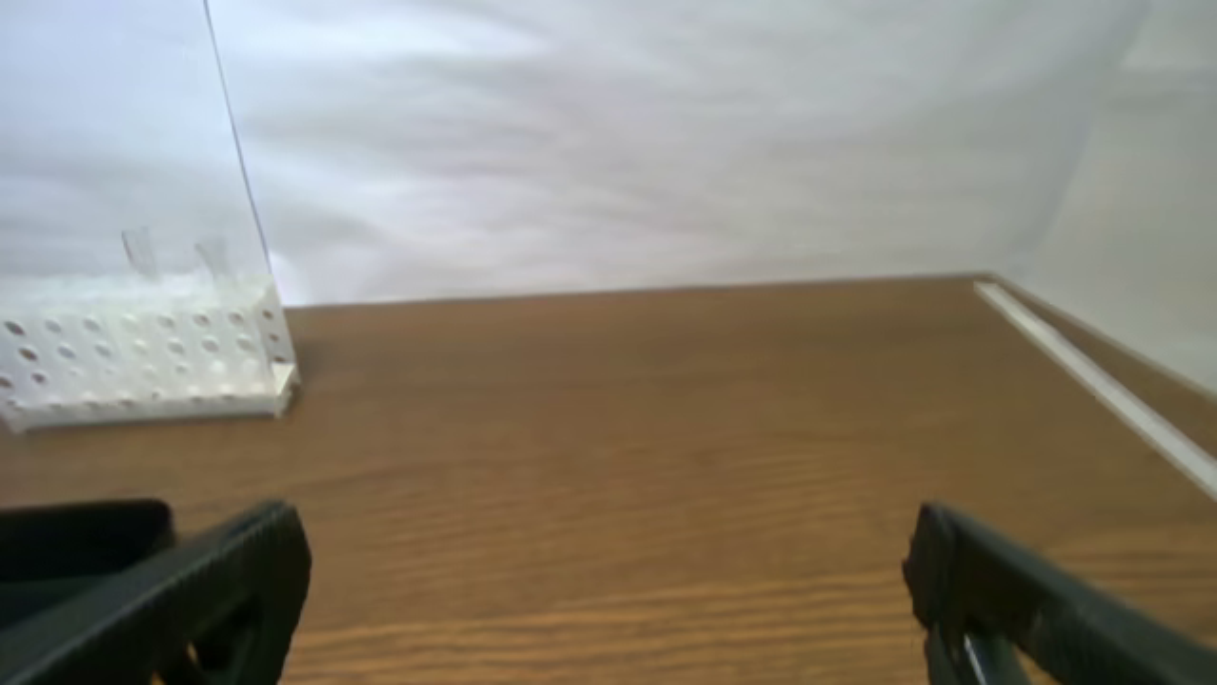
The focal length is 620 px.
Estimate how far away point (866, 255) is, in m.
0.678
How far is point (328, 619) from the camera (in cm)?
29.5
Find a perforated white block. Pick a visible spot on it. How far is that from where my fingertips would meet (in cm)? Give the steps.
Where the fingertips would meet: pixel (611, 533), depth ≈ 9.8 cm
Perforated white block: pixel (134, 349), depth ≈ 41.2 cm
Ahead = object depth - fingertip depth = 41.2 - 9.8 = 31.4 cm
Right of the fingertips ≈ -31.9 cm
Down from the fingertips ≈ -2.9 cm
Total distance = √(ahead² + right² + down²) = √(31.4² + (-31.9)² + (-2.9)²) = 44.9 cm
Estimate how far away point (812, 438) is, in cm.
43.0
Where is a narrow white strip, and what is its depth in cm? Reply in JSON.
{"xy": [1176, 448], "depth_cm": 42.5}
